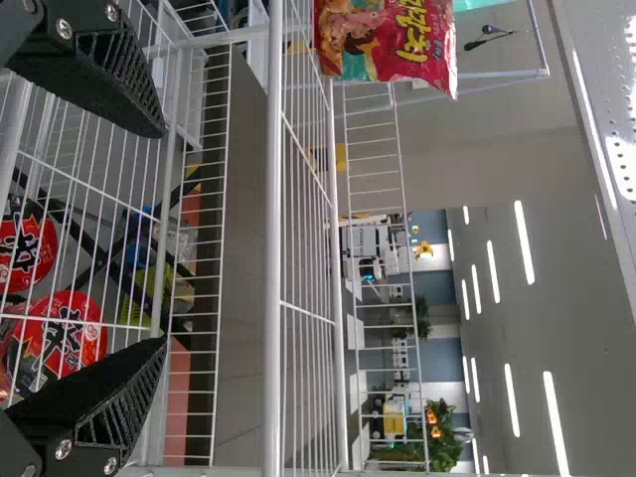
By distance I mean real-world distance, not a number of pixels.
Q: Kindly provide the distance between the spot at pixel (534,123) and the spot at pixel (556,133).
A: ~0.3 feet
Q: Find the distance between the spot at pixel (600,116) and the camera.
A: ~1.7 feet
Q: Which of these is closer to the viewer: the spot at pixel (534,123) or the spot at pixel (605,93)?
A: the spot at pixel (605,93)
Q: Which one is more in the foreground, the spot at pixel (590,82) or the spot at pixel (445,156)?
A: the spot at pixel (590,82)
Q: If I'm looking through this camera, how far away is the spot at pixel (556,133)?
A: ~5.0 feet
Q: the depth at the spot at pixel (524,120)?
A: ~5.1 feet
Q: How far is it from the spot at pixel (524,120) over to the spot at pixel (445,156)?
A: ~1.1 feet
